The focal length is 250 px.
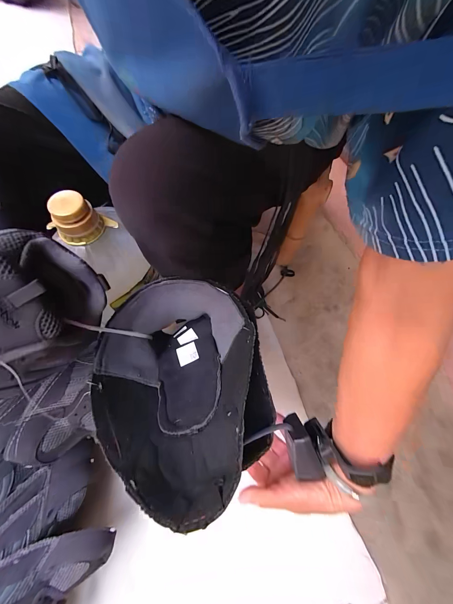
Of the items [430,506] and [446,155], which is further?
[430,506]

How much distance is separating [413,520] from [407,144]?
67.4 cm

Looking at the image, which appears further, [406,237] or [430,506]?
[430,506]

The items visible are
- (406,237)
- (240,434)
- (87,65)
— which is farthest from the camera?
(87,65)

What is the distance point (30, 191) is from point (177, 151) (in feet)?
1.091

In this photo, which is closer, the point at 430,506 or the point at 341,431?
the point at 341,431

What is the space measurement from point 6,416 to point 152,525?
0.321 m

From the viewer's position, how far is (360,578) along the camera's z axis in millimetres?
439

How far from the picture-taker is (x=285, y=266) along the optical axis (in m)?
0.693

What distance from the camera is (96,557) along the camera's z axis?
1.147 ft

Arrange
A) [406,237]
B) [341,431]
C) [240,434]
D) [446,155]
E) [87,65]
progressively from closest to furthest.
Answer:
1. [446,155]
2. [406,237]
3. [240,434]
4. [341,431]
5. [87,65]

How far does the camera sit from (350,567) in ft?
1.459

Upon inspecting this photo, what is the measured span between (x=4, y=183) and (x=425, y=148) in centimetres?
48.8

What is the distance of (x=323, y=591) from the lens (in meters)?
0.435

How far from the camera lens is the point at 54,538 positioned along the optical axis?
34.0 centimetres

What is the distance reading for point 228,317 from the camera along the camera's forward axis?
305 millimetres

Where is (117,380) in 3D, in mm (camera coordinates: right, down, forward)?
(-119, 86, 275)

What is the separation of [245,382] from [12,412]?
0.342 meters

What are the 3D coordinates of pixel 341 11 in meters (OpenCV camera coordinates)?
(0.053, -0.133, 0.115)

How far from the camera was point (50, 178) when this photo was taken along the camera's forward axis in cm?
41.2

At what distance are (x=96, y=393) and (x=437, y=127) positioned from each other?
12.15 inches

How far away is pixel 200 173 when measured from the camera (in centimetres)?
20.3

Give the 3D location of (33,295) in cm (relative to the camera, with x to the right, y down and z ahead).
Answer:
(-14.5, -0.5, 19.0)
